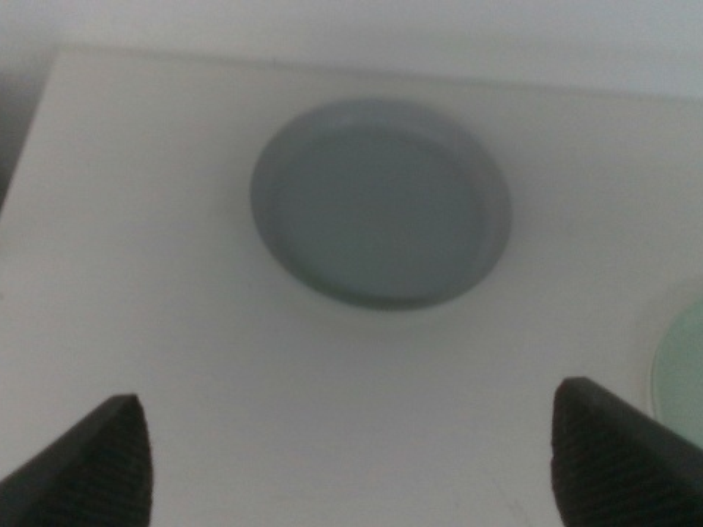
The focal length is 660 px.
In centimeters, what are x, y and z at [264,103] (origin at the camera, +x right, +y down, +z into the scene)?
(-7.0, -12.9, 53.1)

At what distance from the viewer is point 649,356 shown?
449 mm

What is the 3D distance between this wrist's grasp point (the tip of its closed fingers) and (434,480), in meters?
0.29

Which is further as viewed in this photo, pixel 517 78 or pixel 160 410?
pixel 517 78

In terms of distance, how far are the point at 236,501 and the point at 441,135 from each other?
31.0 cm

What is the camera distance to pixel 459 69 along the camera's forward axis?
556 mm

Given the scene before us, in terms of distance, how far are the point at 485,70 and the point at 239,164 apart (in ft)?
0.73

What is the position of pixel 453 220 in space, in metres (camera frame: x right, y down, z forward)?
(0.074, -0.032, 0.486)

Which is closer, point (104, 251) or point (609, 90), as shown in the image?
point (104, 251)

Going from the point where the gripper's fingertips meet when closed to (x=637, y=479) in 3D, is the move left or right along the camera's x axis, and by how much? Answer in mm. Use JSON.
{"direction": "right", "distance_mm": 37}

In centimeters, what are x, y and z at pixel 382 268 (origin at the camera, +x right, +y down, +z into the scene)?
(2.2, 0.4, 45.9)

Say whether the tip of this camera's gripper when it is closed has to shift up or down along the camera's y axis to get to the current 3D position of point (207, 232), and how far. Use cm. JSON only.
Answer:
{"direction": "up", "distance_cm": 5.3}

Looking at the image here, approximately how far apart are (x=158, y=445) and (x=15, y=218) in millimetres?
192

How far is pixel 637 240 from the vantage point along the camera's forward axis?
0.50 m

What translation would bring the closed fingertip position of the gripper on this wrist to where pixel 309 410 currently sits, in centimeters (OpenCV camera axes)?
(-2.7, 5.9, 28.8)

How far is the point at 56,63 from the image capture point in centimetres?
53.0

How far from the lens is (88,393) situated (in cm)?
39.8

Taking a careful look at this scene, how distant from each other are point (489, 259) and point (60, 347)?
0.29m

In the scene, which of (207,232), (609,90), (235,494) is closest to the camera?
(235,494)

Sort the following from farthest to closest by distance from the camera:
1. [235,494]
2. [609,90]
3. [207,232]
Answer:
[609,90] → [207,232] → [235,494]

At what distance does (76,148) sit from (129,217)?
0.248 ft

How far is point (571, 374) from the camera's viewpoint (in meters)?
0.44

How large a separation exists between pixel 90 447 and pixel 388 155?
43.7cm

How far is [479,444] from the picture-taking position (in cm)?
40.8

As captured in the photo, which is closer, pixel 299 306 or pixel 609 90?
pixel 299 306

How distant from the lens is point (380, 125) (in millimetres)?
525

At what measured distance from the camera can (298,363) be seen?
422 mm
